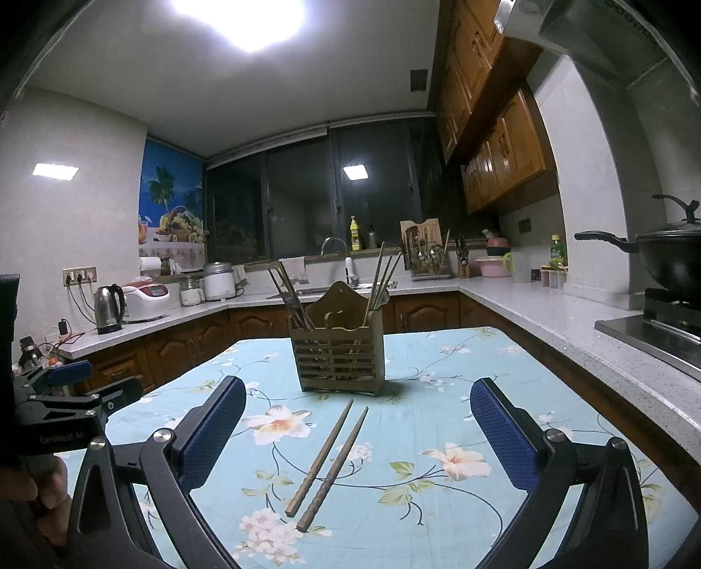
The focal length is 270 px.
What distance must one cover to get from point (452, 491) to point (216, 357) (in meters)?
0.672

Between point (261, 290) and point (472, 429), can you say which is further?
point (261, 290)

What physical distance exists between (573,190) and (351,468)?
0.979 m

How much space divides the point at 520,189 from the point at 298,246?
176.3cm

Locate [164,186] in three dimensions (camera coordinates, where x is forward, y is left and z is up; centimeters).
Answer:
(171.2, 163.4, 97.2)

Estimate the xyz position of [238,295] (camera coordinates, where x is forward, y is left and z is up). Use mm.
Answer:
(2139, 1001, 44)

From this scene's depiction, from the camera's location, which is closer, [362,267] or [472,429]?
[472,429]

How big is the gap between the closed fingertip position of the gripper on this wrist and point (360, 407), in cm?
28.3

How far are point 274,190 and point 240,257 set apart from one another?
0.697m

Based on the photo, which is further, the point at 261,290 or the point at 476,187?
the point at 261,290

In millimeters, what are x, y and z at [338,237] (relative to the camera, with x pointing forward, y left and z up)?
(2144, 147, 509)

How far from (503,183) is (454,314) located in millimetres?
754

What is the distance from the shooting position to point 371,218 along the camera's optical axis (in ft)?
6.872

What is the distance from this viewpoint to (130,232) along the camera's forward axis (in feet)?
4.267

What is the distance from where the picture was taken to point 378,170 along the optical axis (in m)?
2.062

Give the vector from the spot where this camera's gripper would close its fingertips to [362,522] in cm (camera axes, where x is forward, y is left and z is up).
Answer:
(4.3, -0.4, -15.3)

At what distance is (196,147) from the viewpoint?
6.445 ft

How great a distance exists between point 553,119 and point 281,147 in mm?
2257

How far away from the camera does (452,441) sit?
0.270 meters

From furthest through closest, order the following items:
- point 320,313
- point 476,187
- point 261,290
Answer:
point 261,290, point 476,187, point 320,313

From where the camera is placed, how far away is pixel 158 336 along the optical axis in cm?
104.3

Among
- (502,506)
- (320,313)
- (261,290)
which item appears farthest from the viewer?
(261,290)

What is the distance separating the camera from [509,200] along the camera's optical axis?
4.260 feet

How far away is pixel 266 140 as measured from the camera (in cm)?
213.3

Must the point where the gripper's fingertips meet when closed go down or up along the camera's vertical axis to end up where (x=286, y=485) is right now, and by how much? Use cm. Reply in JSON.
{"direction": "down", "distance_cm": 15.4}

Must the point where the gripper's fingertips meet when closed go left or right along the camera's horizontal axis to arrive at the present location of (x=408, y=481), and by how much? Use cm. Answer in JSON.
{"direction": "right", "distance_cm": 5.0}

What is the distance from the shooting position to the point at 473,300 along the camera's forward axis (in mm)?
1098
